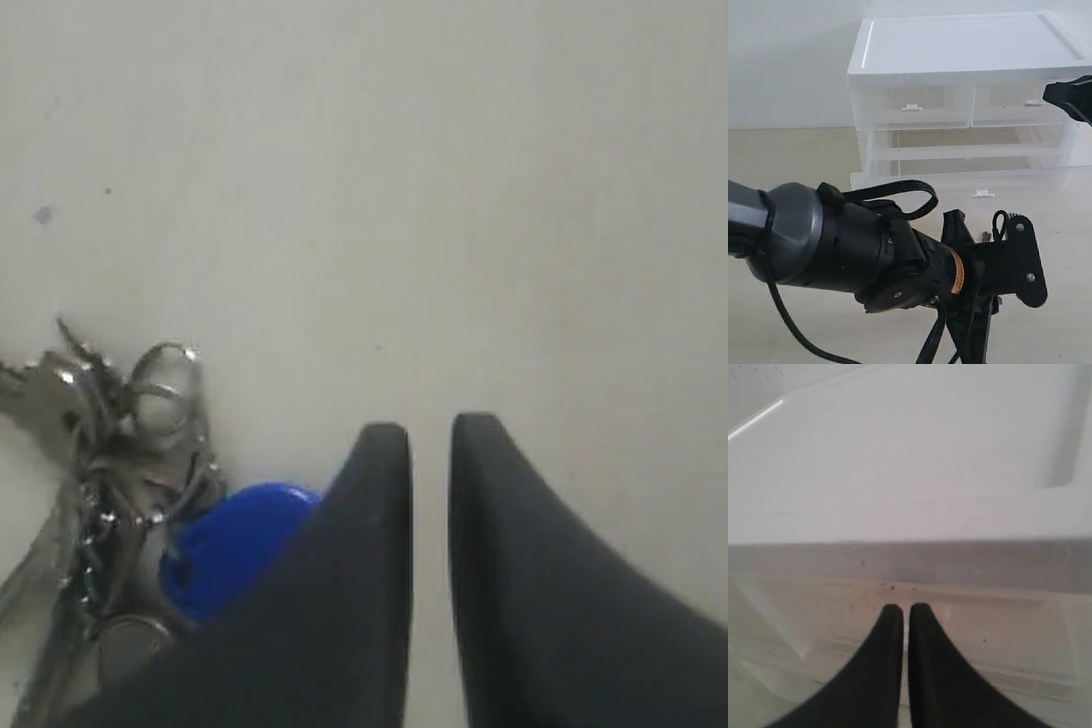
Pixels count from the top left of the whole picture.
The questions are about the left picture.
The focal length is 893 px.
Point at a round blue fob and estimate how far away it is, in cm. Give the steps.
Location: (227, 545)
Edge pixels: (171, 602), (288, 484)
Apparent size = √((288 − 171)² + (602 − 484)²) = 166 px
True size ≈ 3.3 cm
Depth = focal length × true size / apparent size = 893 × 3.3 / 166 = 17.8 cm
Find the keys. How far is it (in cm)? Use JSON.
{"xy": [83, 484], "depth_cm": 18.1}
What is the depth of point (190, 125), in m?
0.189
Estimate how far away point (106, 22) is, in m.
0.203
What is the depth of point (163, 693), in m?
0.062
